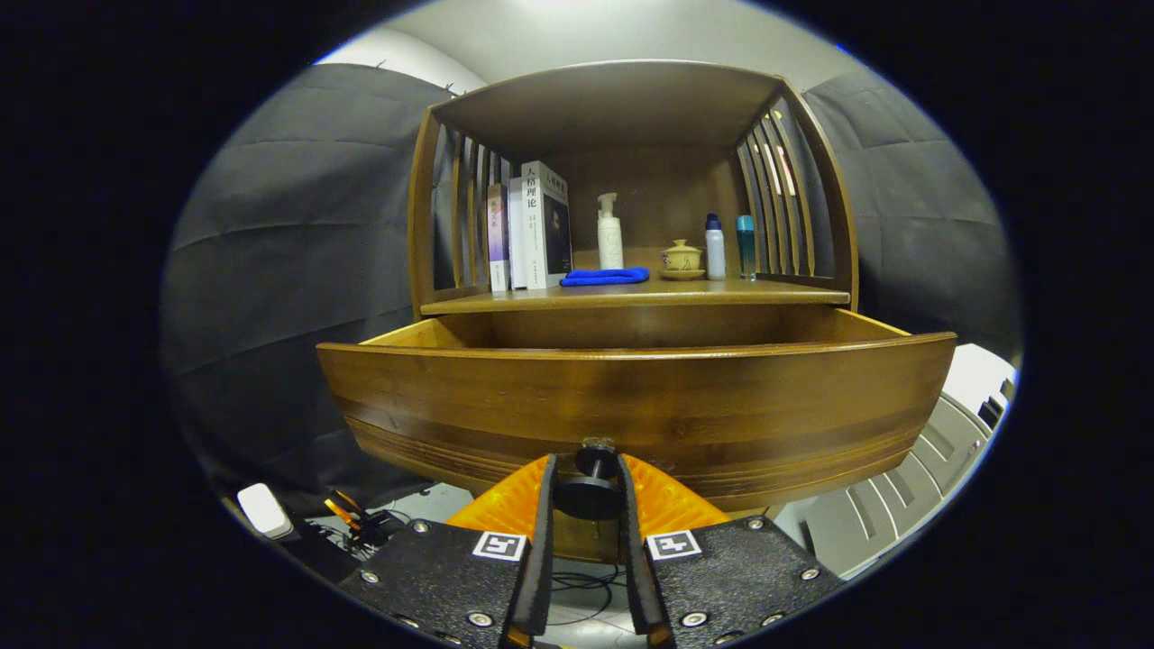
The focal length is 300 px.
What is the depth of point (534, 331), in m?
0.44
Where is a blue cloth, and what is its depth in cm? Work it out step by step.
Pixel: (631, 276)
Opposite edges: (562, 278), (648, 274)
Size in pixels = √((648 − 562)² + (278 − 274)²) = 86 px
True size ≈ 15.1 cm
Distance from the camera = focal length × true size / size in pixels = 300 × 15.1 / 86 = 52.7 cm
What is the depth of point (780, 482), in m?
0.14
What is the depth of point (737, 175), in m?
0.50
